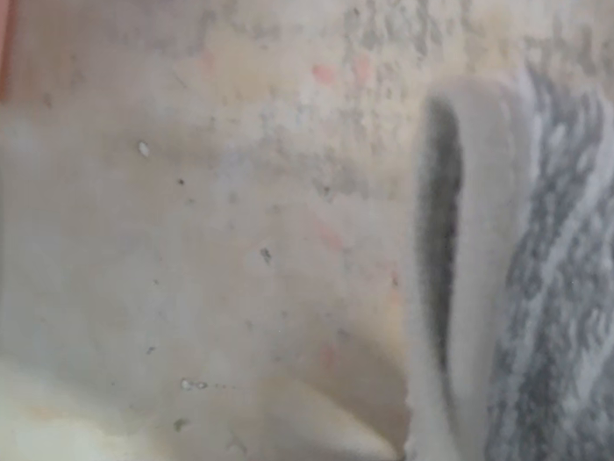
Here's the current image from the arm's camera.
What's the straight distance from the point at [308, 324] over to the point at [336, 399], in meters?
0.020 meters.
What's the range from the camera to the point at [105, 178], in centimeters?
19.6 centimeters.
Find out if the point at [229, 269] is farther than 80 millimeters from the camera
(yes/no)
Yes.
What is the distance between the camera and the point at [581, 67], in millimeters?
106 millimeters.
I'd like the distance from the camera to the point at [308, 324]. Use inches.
6.4 inches.
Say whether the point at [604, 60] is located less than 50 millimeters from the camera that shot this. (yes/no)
No.
